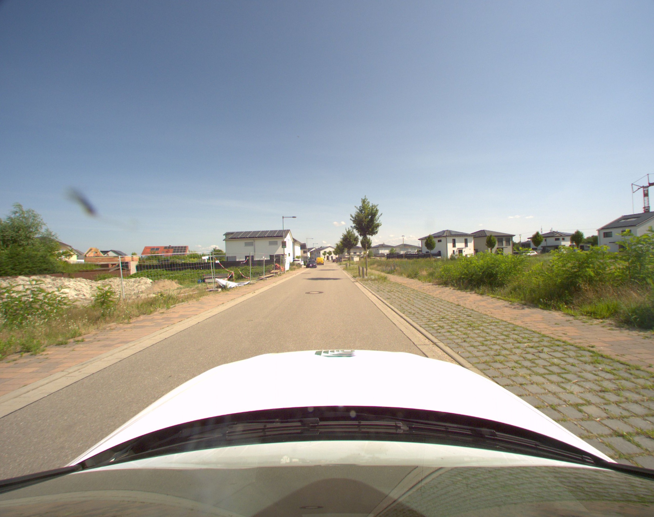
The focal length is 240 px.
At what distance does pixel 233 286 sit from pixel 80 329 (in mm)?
8174

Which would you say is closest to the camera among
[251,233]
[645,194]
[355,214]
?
[355,214]

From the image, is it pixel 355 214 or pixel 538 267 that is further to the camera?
pixel 355 214

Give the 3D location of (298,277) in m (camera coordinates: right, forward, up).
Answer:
(-2.85, 20.79, -1.72)

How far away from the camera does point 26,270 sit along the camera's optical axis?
27.2 meters

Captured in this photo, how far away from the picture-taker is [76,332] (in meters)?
4.95

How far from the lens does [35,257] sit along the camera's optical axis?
28460 millimetres

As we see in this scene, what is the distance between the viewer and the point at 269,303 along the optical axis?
8.62 m

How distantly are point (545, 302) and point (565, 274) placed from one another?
908 mm

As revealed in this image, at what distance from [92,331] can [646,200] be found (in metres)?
120

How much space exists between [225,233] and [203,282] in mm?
16404

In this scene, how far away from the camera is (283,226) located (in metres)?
28.1

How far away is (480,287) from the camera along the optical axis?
9.08 meters

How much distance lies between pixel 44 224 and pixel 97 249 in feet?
111

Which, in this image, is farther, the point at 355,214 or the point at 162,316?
the point at 355,214

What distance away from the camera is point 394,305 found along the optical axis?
7.60 metres

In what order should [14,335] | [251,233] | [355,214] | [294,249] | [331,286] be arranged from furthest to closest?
1. [294,249]
2. [251,233]
3. [355,214]
4. [331,286]
5. [14,335]

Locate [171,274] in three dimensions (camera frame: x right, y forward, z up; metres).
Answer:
(-26.28, 40.22, -2.81)

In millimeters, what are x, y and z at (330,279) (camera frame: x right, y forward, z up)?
(-76, 18718, -1660)

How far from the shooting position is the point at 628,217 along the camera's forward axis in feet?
191

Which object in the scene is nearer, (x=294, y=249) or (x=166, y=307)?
(x=166, y=307)

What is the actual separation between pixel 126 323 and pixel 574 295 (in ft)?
35.9

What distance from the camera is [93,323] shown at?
597 centimetres
